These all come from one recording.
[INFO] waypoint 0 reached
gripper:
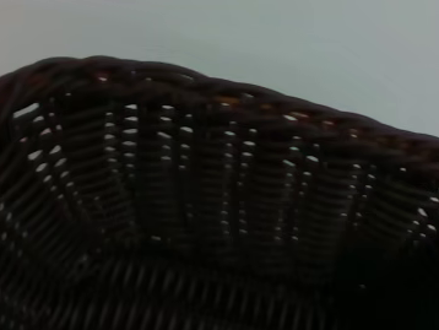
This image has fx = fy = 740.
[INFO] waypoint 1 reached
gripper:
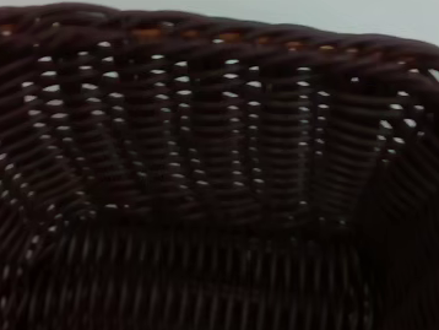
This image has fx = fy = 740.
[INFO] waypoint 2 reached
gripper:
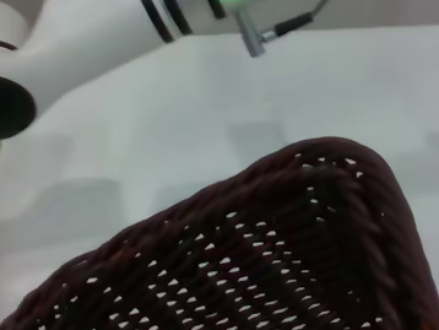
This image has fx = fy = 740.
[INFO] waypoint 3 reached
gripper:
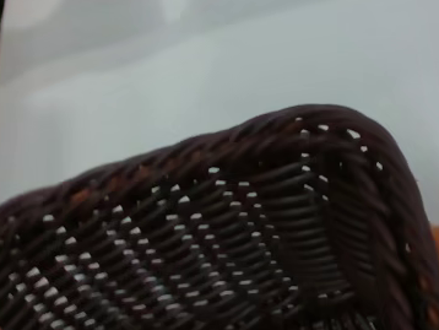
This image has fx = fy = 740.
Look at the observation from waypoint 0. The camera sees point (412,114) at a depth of 37 centimeters.
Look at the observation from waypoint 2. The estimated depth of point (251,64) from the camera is 73 centimeters.
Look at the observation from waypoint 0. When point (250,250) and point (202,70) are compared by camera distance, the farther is point (202,70).
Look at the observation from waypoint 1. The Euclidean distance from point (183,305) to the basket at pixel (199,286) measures 1 centimeter.
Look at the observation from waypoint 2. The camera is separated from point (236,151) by 62 centimeters.
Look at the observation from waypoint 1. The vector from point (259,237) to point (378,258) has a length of 5 centimeters.
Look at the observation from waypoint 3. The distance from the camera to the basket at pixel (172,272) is 30 centimeters.
